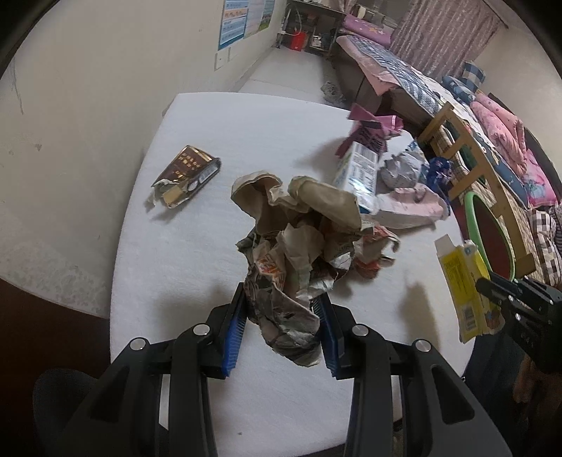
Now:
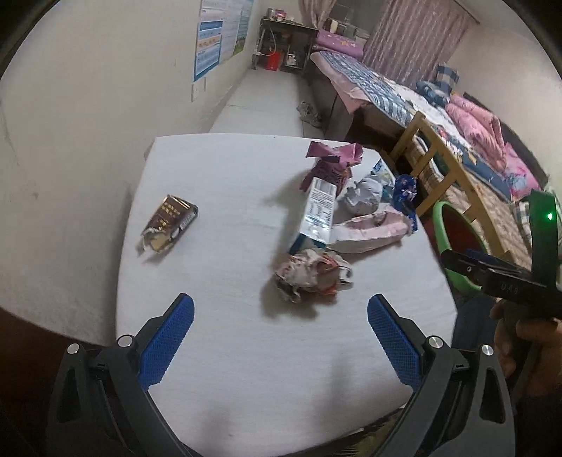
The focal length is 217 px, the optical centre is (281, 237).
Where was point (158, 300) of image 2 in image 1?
[167, 266]
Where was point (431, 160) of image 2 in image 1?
[457, 152]
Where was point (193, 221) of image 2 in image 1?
[214, 176]
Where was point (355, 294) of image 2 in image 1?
[392, 274]
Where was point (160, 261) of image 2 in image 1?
[172, 218]
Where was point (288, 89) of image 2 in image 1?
[313, 70]
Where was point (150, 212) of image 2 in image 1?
[164, 164]
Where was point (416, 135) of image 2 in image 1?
[443, 126]
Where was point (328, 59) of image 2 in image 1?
[355, 43]
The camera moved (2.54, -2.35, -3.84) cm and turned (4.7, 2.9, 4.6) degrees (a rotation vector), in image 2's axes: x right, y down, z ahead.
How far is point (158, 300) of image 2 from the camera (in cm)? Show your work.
In image 1: (167, 266)
Lens distortion: too large to triangulate
Depth ≈ 21.7 cm
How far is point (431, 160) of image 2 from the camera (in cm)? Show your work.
In image 1: (457, 152)
Lens distortion: too large to triangulate
Depth ≈ 70.3 cm
